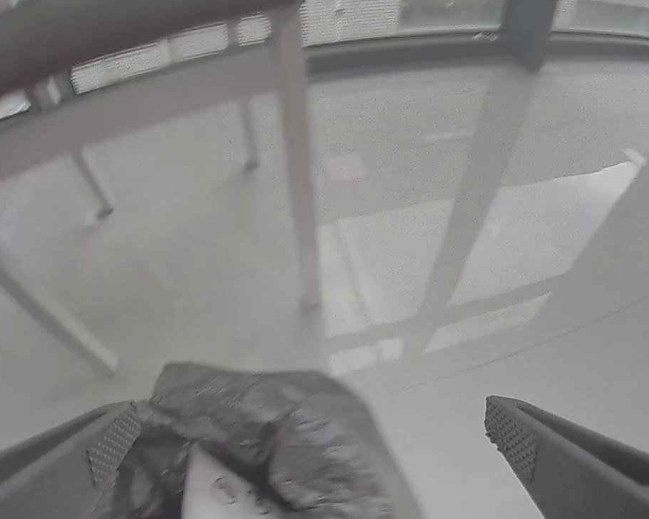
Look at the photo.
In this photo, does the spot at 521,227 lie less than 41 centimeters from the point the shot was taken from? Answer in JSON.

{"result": false}

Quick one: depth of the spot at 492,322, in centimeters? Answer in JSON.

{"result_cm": 53.0}

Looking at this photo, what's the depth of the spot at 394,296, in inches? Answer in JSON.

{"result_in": 22.3}

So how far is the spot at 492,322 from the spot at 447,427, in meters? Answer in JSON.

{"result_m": 0.175}

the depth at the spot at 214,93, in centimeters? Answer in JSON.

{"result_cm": 26.3}

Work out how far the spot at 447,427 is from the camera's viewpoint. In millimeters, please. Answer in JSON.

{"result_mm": 446}

